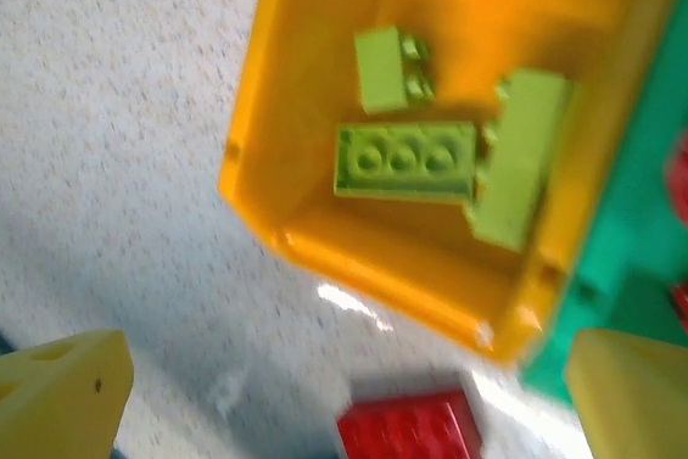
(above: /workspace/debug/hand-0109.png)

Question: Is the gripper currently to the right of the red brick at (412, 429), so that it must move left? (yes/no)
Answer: No.

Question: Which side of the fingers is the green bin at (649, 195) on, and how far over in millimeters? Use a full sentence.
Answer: To line the gripper up with the green bin at (649, 195), it needs to move 74 mm to the right.

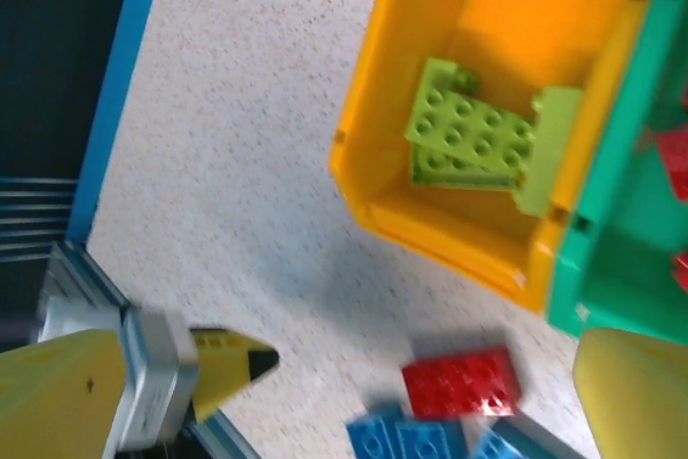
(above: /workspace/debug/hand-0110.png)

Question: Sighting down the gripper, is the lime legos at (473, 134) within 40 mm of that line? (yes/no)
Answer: No.

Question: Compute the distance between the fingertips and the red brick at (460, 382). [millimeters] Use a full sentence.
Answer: From the fingertips, the distance to the red brick at (460, 382) comes to 209 mm.

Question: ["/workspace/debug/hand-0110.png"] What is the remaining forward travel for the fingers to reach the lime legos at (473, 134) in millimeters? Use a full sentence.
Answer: Along the gripper's pointing direction, the lime legos at (473, 134) lies ahead of the fingertips by 168 mm.

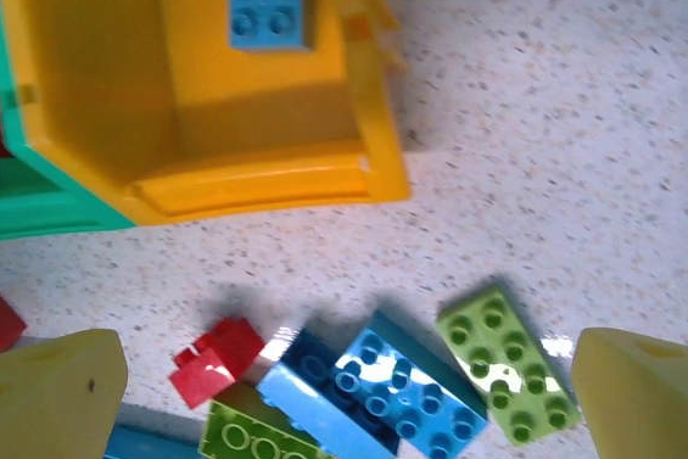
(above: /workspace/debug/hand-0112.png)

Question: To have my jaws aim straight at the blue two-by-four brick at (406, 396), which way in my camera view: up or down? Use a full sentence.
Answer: Judging by the wrist camera, the tool tip reaches alignment with the blue two-by-four brick at (406, 396) by moving down.

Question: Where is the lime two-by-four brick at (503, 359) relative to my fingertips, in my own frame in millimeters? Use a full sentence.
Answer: Reaching the lime two-by-four brick at (503, 359) means the fingers travel 66 mm to the right, 85 mm down and 76 mm forward.

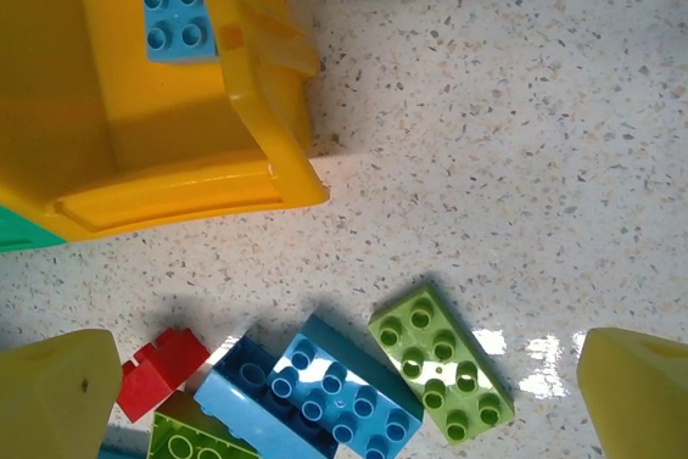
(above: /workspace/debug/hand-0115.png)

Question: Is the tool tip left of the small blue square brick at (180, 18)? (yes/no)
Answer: No.

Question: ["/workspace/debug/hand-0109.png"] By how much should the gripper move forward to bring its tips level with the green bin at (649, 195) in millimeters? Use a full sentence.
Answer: In the gripper's forward direction, the gap from the tips to the green bin at (649, 195) measures 33 mm.

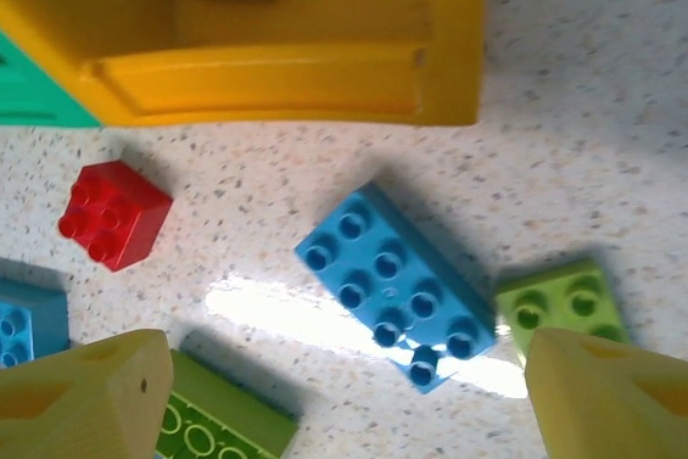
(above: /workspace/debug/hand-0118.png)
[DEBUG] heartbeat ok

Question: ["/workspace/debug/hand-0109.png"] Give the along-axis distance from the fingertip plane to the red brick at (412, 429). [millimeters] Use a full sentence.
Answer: The along-axis distance from the fingertips to the red brick at (412, 429) works out to 76 mm.

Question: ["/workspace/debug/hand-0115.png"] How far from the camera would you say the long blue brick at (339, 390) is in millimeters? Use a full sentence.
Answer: The photo places the long blue brick at (339, 390) at a depth of 197 mm.

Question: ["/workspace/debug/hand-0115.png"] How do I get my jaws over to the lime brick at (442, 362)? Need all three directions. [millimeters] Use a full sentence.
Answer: Your fingertips get to the lime brick at (442, 362) if you move the hand 40 mm to the right, 81 mm down and 72 mm forward.

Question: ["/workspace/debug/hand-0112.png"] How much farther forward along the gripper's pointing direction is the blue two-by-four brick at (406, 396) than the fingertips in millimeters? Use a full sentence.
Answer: The approach depth from the fingertips to the blue two-by-four brick at (406, 396) is about 72 mm.

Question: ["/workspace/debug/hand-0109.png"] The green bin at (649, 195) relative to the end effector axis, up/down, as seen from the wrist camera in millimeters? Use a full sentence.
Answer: To line the gripper up with the green bin at (649, 195) in its own frame, it must move 17 mm up.

